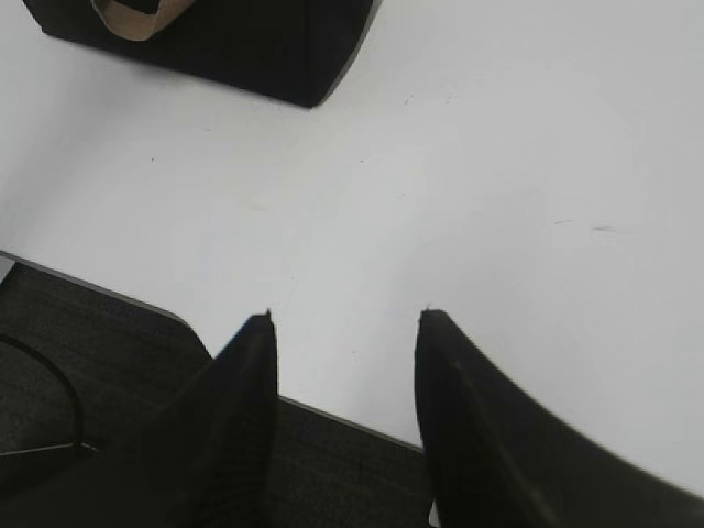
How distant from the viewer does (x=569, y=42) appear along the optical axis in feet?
1.409

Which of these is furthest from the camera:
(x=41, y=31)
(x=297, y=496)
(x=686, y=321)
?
(x=297, y=496)

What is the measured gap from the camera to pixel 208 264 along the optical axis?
13.71 inches

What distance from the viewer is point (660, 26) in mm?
436

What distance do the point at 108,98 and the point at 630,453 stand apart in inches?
16.53

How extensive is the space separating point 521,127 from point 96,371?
3.484 ft

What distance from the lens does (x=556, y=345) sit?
322 mm

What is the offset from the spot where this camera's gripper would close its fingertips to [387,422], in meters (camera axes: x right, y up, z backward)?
(0.020, -0.074, -0.181)

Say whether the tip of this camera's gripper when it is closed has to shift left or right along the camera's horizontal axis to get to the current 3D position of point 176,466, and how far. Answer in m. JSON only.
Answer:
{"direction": "left", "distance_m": 0.020}

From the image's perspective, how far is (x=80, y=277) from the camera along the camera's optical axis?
0.346 meters

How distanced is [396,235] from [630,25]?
0.885ft

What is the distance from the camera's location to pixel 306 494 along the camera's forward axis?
97.5 cm

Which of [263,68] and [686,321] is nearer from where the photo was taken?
[686,321]

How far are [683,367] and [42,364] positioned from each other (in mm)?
1218

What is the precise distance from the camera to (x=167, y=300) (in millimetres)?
338

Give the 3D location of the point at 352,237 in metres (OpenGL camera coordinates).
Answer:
(-0.001, 0.005, -0.356)

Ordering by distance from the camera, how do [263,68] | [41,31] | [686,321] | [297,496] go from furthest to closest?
1. [297,496]
2. [41,31]
3. [263,68]
4. [686,321]

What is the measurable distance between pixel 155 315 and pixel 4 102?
0.219 metres

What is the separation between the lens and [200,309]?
334 mm

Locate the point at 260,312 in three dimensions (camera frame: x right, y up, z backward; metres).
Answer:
(-0.058, -0.042, -0.333)

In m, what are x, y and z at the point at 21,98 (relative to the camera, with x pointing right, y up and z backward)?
(-0.252, 0.111, -0.413)

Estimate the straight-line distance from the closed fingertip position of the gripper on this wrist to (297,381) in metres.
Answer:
0.202

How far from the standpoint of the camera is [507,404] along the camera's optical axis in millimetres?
82

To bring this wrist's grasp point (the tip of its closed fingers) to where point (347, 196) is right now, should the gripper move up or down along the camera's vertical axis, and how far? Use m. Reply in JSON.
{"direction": "up", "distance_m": 0.058}

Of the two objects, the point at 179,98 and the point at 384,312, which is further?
the point at 179,98

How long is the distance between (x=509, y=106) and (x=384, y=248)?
151mm
